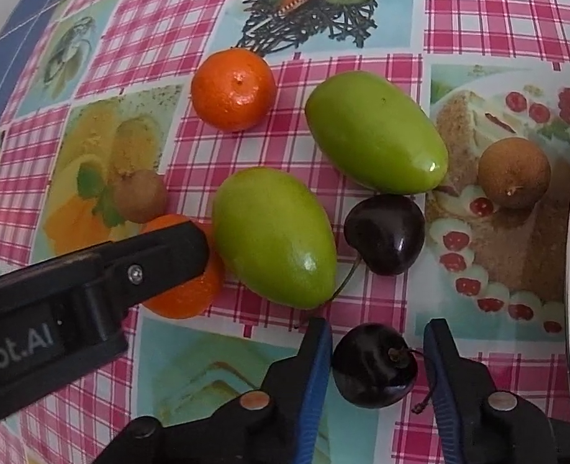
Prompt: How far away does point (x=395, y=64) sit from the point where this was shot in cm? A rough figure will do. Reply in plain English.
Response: Point (x=395, y=64) sits about 15 centimeters away.

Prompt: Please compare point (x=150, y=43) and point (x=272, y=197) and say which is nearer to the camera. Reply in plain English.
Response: That's point (x=272, y=197).

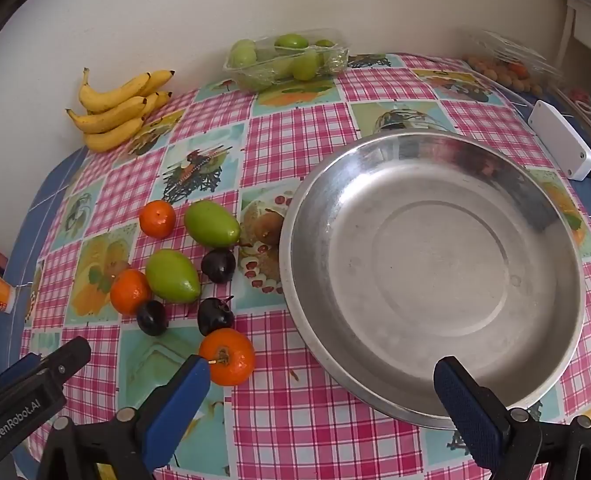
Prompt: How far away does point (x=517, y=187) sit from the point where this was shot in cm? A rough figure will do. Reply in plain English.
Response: Point (x=517, y=187) sits about 18 centimeters away.

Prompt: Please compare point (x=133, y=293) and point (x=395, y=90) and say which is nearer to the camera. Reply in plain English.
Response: That's point (x=133, y=293).

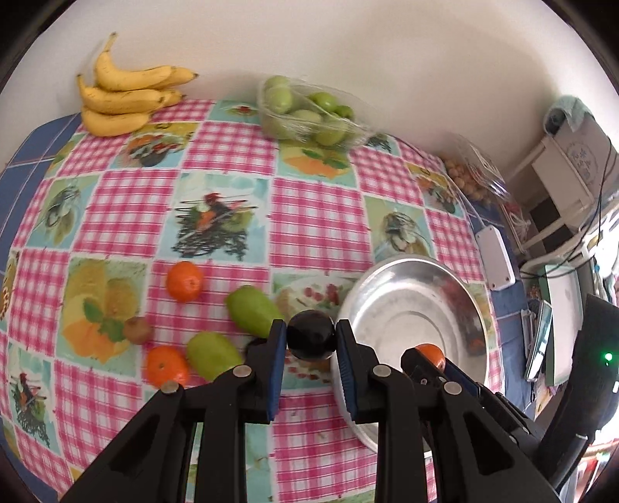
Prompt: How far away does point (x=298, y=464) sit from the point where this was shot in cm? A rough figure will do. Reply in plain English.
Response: Point (x=298, y=464) sits about 16 centimeters away.

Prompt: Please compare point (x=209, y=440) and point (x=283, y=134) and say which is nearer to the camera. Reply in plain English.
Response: That's point (x=209, y=440).

